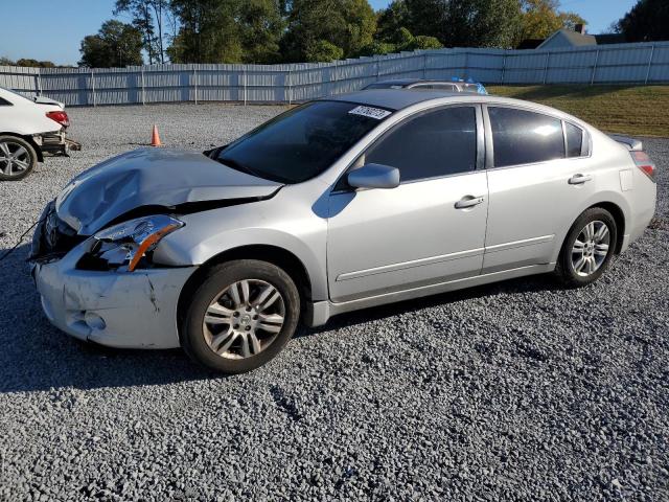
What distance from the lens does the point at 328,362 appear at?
3.61 meters

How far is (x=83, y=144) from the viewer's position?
13156 millimetres

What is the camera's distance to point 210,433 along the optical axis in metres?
2.87

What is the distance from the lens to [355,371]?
11.5 feet

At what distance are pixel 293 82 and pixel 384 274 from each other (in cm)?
2630

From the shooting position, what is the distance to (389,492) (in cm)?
251

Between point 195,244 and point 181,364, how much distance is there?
2.89ft

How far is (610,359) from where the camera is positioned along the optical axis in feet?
12.4

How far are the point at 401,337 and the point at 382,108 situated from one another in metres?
1.63

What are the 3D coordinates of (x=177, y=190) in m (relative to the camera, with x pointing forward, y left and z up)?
(3.40, 0.95, 0.36)

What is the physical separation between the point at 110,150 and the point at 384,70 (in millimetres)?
19825

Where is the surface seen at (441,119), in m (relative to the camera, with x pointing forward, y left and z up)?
(4.08, -0.77, 0.95)

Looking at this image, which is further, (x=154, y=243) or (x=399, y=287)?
(x=399, y=287)

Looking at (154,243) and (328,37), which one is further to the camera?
(328,37)

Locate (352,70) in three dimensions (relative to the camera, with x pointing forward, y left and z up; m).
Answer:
(29.08, -0.94, 9.28)

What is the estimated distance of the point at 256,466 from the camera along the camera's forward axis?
264 cm

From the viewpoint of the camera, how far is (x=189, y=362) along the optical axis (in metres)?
3.56

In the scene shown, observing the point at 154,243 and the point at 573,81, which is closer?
the point at 154,243

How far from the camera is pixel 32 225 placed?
5859 millimetres

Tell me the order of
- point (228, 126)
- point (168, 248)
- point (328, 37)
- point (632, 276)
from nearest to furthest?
point (168, 248)
point (632, 276)
point (228, 126)
point (328, 37)

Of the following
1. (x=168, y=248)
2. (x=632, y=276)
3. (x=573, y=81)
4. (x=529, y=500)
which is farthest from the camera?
(x=573, y=81)

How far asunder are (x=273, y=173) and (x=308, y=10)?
179ft

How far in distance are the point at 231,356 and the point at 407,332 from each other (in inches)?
51.8
